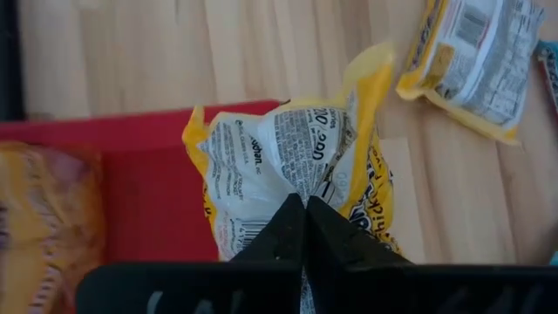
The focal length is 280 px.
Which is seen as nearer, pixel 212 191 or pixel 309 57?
pixel 212 191

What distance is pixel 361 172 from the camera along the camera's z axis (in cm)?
10.6

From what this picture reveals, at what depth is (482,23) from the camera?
225 mm

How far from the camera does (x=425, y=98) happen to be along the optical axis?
9.75 inches

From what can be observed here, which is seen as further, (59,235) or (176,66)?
(176,66)

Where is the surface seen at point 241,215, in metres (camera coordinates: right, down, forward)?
(-0.015, 0.021, 0.106)

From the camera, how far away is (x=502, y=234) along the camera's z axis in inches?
9.92

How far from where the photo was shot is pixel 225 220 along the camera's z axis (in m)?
0.108

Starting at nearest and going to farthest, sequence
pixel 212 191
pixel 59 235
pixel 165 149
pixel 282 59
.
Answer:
pixel 212 191, pixel 59 235, pixel 165 149, pixel 282 59

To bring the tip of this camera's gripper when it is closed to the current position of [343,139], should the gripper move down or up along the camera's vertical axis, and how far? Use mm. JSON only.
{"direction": "up", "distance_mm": 27}

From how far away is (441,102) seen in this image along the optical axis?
0.230 metres

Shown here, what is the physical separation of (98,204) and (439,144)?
269 mm

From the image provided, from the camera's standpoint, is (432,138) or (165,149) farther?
(432,138)

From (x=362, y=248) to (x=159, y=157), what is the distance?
0.173 meters

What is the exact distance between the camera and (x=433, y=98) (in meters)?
0.229

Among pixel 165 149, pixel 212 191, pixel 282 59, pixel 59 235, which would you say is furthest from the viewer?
pixel 282 59

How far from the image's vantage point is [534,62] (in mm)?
277

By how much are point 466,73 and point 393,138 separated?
72 millimetres

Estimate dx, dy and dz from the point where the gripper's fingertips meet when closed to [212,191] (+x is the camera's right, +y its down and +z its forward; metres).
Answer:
(-0.037, -0.007, 0.000)

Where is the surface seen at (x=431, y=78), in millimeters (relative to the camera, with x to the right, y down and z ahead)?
(116, -62, 217)

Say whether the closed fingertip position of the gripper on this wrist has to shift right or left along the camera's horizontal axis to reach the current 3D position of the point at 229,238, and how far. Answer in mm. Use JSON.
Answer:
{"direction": "left", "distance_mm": 29}

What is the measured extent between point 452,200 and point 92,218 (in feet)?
0.902

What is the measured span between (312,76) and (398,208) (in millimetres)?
130

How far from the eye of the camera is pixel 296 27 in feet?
0.759

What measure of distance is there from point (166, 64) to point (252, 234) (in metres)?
0.161

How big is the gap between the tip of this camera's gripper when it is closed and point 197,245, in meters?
0.121

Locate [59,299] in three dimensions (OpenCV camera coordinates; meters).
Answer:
(-0.107, 0.068, 0.135)
